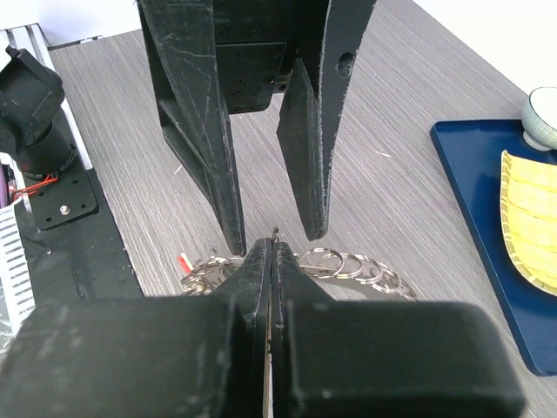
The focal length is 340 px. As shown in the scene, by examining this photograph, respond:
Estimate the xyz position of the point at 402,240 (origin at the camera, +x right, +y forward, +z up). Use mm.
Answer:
(157, 436, -41)

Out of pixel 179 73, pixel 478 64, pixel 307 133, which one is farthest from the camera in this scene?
pixel 478 64

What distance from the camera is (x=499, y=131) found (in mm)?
543

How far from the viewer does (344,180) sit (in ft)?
1.56

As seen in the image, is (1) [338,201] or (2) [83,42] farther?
(2) [83,42]

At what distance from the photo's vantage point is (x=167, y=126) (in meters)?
0.17

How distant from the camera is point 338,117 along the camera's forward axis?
0.480ft

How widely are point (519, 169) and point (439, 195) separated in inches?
4.69

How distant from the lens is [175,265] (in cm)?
39.6

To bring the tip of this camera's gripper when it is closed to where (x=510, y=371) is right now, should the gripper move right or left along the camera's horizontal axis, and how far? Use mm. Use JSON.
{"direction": "right", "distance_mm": 24}

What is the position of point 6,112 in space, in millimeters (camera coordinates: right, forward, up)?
(-261, 323, 92)

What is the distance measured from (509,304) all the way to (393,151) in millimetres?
250

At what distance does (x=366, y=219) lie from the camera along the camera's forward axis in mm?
447

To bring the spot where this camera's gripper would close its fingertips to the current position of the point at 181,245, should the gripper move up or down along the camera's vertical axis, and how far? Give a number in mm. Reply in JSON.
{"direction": "down", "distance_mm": 26}

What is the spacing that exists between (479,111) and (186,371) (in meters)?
0.66

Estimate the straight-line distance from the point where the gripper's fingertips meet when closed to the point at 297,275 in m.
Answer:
0.05

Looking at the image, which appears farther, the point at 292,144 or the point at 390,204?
the point at 390,204

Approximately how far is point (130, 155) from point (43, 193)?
0.12m

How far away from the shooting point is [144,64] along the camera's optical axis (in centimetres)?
55.6

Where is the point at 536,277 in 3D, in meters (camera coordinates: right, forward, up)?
(0.299, 0.392, -0.080)

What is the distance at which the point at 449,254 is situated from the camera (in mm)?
432

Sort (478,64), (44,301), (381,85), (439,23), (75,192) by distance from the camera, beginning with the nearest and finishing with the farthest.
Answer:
(44,301), (75,192), (381,85), (478,64), (439,23)

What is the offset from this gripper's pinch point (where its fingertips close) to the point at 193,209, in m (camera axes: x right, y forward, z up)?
(-0.107, 0.285, 0.017)

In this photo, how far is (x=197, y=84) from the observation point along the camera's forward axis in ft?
0.40

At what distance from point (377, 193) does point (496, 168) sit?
199mm

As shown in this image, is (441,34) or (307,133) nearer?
(307,133)

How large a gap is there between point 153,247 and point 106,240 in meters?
0.06
